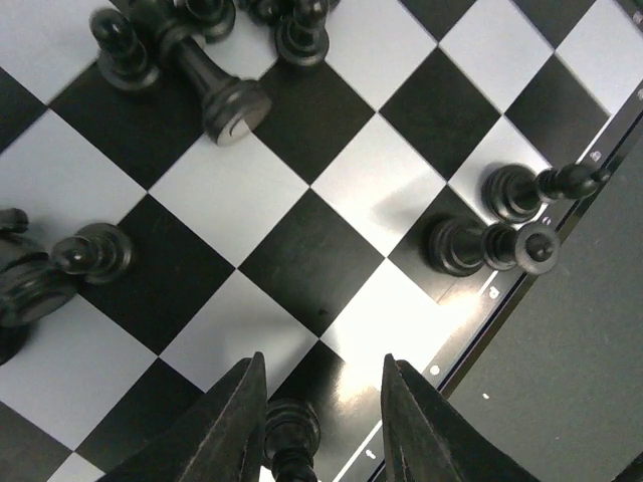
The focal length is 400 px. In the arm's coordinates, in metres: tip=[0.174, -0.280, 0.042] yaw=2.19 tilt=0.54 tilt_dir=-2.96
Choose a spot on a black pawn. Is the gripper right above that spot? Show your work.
Black pawn: at (98, 253)
Spot straight below the gripper: (309, 359)
Offset right in the image ≈ -0.052 m
Offset up in the image ≈ 0.030 m
Image right, in the arm's axes = (cos(yaw), sin(yaw)) = (cos(2.19), sin(2.19)) = (-0.580, 0.814)
Image up, in the arm's axes = (-sin(yaw), cos(yaw)) = (-0.814, -0.580)
Move = offset right × image right + offset up × image up = -0.052 × (-0.580, 0.814) + 0.030 × (-0.814, -0.580) = (0.006, -0.060) m
Target = tip + move = (0.174, -0.280) + (0.006, -0.060) = (0.180, -0.340) m
Length of the move = √(0.006² + (-0.060)²) = 0.060 m
Lined up (within 0.02 m)? 0.060 ≥ 0.02, so no
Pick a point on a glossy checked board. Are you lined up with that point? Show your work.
Glossy checked board: at (277, 240)
Spot straight below the gripper: (309, 359)
Offset right in the image ≈ -0.009 m
Offset up in the image ≈ 0.035 m
Image right, in the arm's axes = (cos(yaw), sin(yaw)) = (cos(2.19), sin(2.19)) = (-0.580, 0.814)
Image up, in the arm's axes = (-sin(yaw), cos(yaw)) = (-0.814, -0.580)
Move = offset right × image right + offset up × image up = -0.009 × (-0.580, 0.814) + 0.035 × (-0.814, -0.580) = (-0.023, -0.028) m
Target = tip + move = (0.174, -0.280) + (-0.023, -0.028) = (0.151, -0.308) m
Length of the move = √((-0.023)² + (-0.028)²) = 0.036 m
Lined up (within 0.02 m)? 0.036 ≥ 0.02, so no
